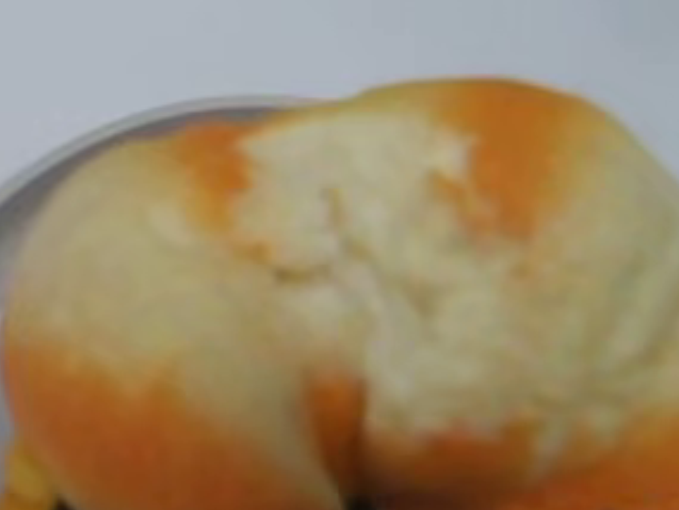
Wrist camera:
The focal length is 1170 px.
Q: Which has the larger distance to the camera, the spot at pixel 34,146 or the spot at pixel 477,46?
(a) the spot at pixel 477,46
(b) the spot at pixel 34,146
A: (a)
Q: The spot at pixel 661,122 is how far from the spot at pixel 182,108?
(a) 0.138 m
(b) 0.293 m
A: (a)
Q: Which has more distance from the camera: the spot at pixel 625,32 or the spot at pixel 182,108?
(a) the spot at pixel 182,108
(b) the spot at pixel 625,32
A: (b)
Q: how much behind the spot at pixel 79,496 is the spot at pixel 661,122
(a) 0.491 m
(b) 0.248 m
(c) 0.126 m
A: (b)
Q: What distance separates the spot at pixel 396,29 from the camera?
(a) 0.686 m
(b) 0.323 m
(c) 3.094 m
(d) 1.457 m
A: (b)
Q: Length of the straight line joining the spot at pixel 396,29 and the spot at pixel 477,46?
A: 0.023 m.
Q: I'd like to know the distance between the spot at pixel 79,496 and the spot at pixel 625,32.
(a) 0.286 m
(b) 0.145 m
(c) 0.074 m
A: (a)
